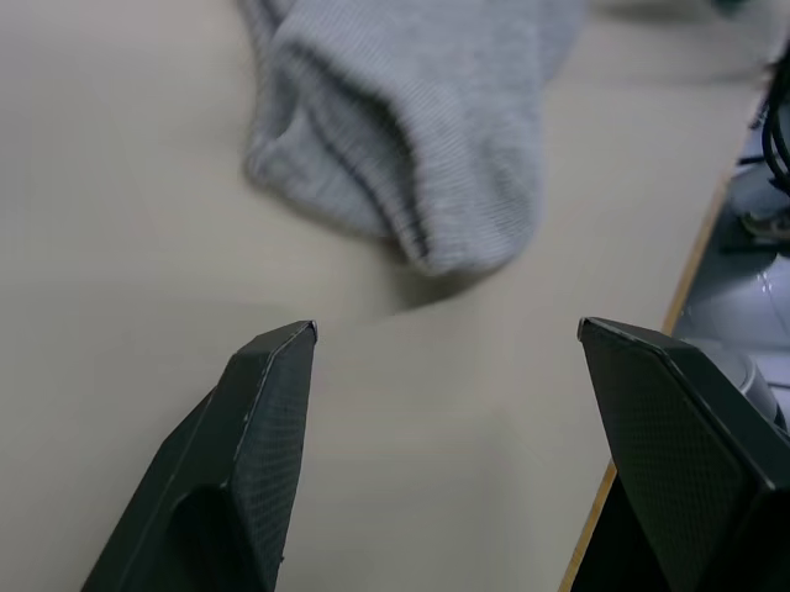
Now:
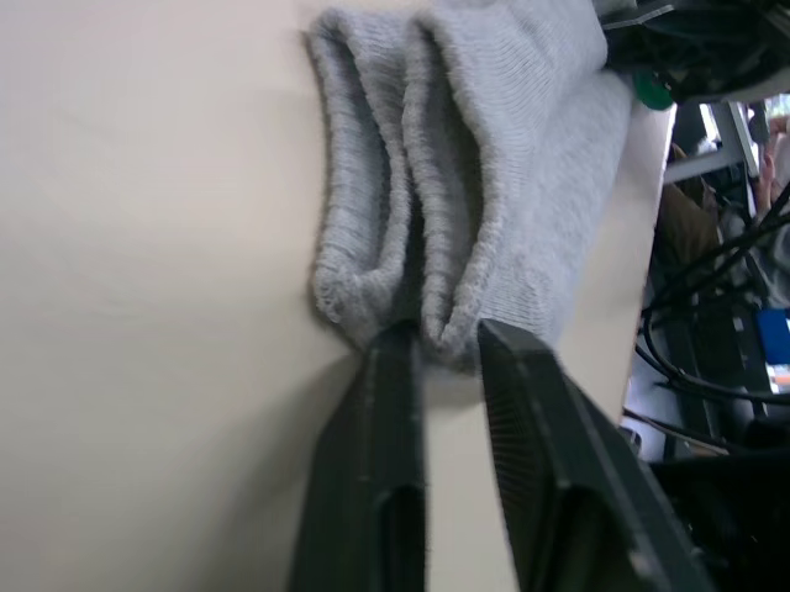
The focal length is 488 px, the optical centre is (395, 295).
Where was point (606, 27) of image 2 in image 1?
out of view
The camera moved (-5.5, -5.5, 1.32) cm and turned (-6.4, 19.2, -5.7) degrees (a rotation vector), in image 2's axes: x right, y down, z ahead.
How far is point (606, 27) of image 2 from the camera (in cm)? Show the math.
Same point in image 1: out of view, so can't triangulate
Estimated depth ≈ 19.0 cm
